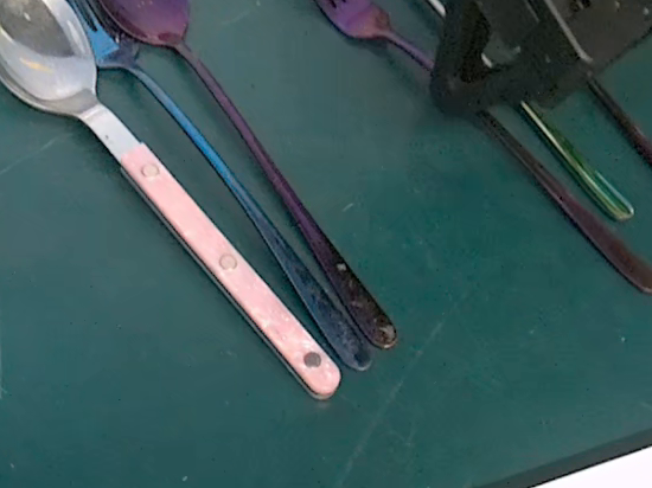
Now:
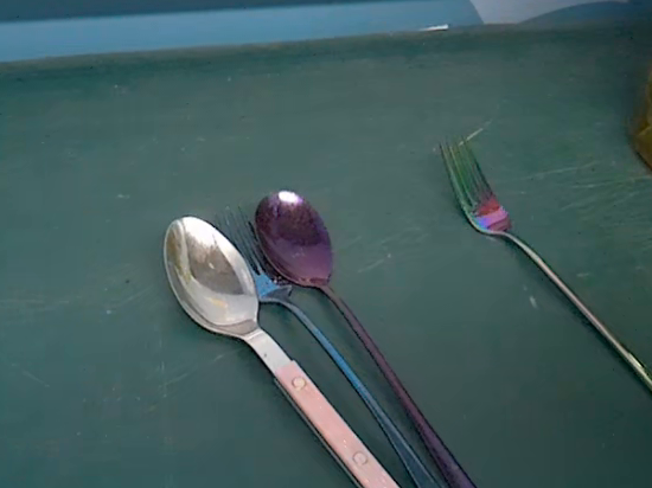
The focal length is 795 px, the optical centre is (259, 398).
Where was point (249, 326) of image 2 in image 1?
[86, 100]
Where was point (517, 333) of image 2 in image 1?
[412, 98]
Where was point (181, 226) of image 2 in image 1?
out of view
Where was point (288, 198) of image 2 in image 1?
out of view
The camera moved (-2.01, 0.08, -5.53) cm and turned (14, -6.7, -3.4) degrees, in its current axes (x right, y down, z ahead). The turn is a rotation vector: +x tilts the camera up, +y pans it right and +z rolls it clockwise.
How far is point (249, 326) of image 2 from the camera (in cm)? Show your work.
Same point in image 1: (86, 100)
Lens distortion: small, but non-square pixels can throw off triangulation
Estimated depth ≈ 37.7 cm
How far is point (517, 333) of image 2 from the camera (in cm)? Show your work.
Same point in image 1: (412, 98)
Lens distortion: small, but non-square pixels can throw off triangulation
Estimated depth ≈ 39.6 cm
